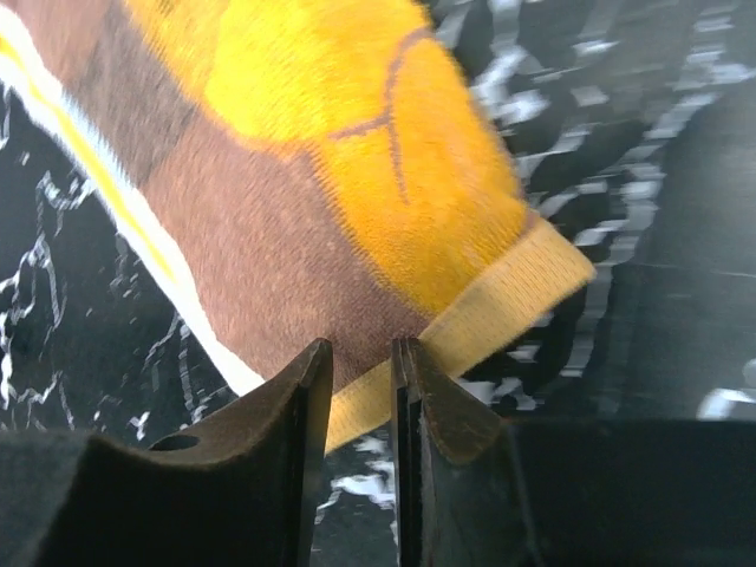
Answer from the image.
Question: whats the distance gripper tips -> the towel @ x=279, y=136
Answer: 6.6 centimetres

